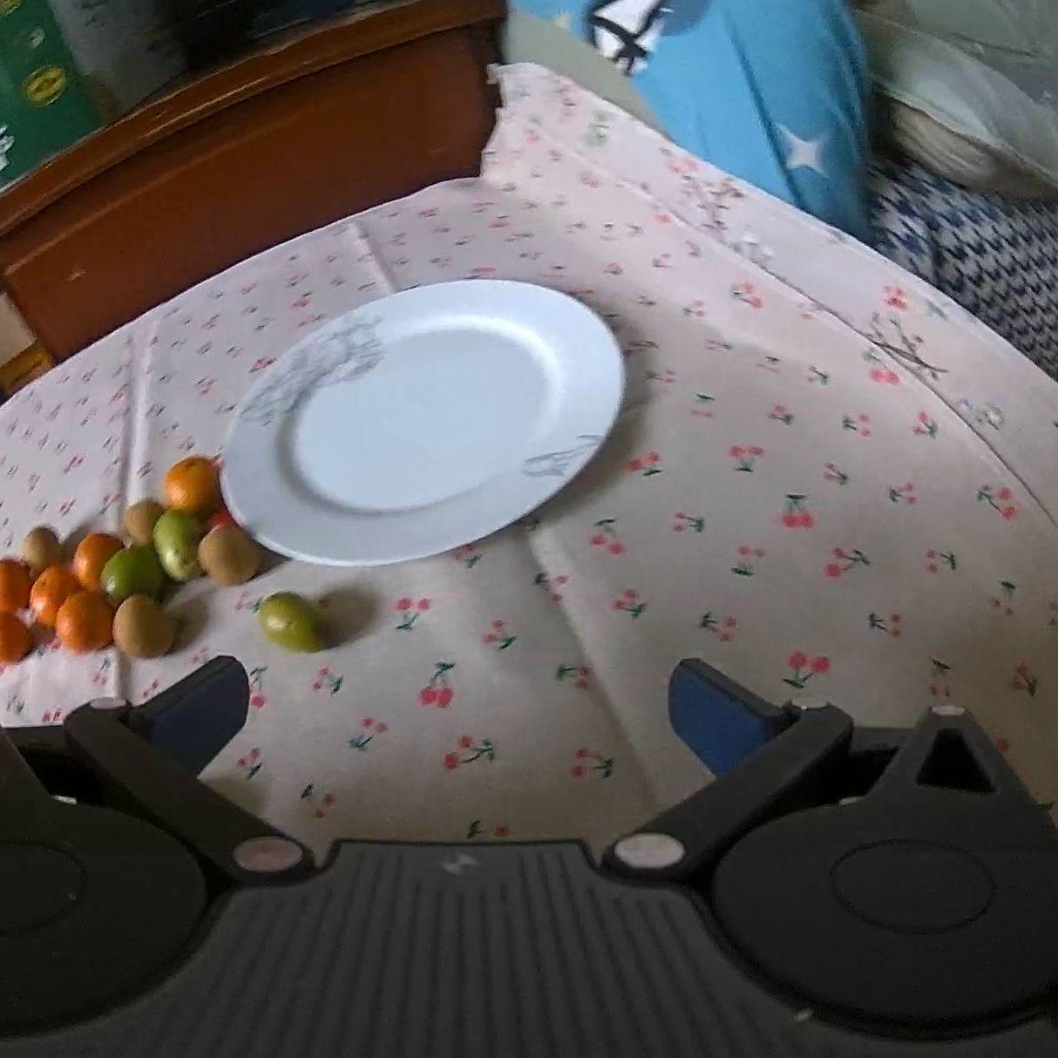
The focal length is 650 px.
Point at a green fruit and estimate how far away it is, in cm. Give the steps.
Position in the image: (289, 619)
Edge pixels: (280, 593), (300, 652)
Size in pixels = √((300 − 280)² + (652 − 593)²) = 62 px
Real size ≈ 2.5 cm
Depth = focal length × real size / size in pixels = 650 × 2.5 / 62 = 26.2 cm
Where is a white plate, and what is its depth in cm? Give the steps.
Position in the image: (434, 414)
Edge pixels: (225, 495), (617, 348)
Size in pixels = √((617 − 225)² + (495 − 348)²) = 419 px
Real size ≈ 20.4 cm
Depth = focal length × real size / size in pixels = 650 × 20.4 / 419 = 31.6 cm
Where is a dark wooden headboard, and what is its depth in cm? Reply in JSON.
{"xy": [367, 107], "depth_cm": 43.8}
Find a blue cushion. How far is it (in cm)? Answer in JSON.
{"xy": [729, 25], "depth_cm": 20.0}
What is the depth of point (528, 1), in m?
0.342
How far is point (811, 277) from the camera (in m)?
0.250
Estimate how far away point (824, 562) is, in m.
0.215
